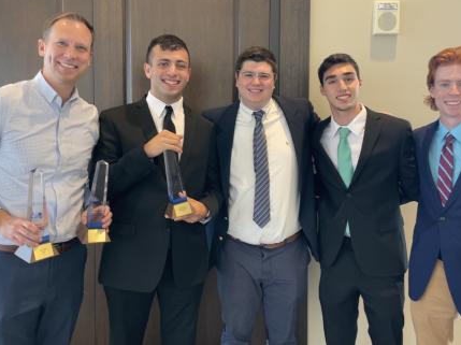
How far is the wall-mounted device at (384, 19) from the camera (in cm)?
224.4
